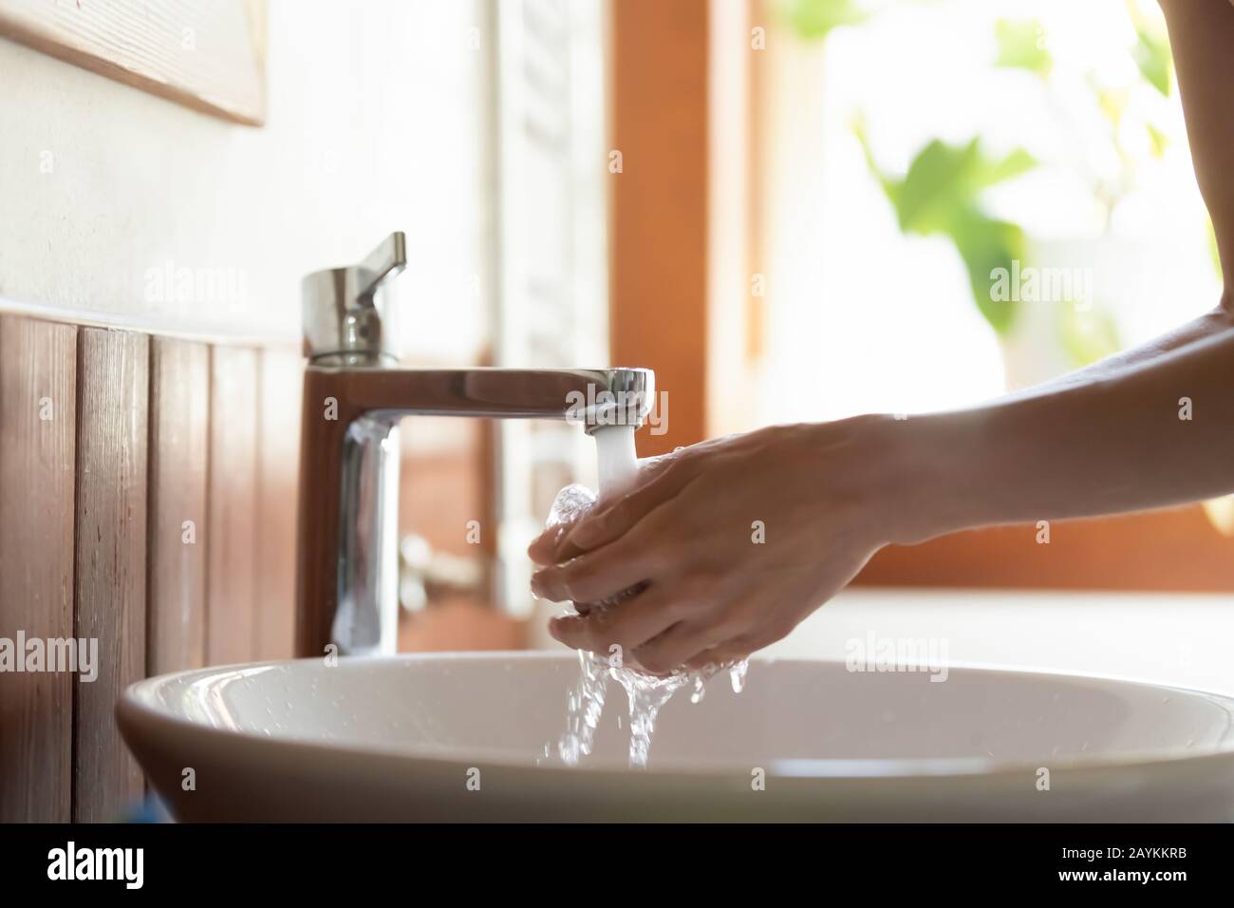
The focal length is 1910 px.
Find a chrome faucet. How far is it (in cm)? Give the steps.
Location: (370, 444)
Edges: (296, 652), (440, 369)
Size in the image = √((440 − 296)² + (652 − 369)²) = 318 px
Real size ≈ 13.6 cm
Depth = focal length × real size / size in the image = 1910 × 13.6 / 318 = 81.7 cm
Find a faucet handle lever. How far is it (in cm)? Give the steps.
Location: (353, 309)
Edges: (325, 365), (395, 231)
Size in the image = √((395 − 325)² + (365 − 231)²) = 151 px
Real size ≈ 6.5 cm
Depth = focal length × real size / size in the image = 1910 × 6.5 / 151 = 82.2 cm
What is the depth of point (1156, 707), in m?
0.71
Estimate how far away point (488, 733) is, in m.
0.78
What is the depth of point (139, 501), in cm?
79.0
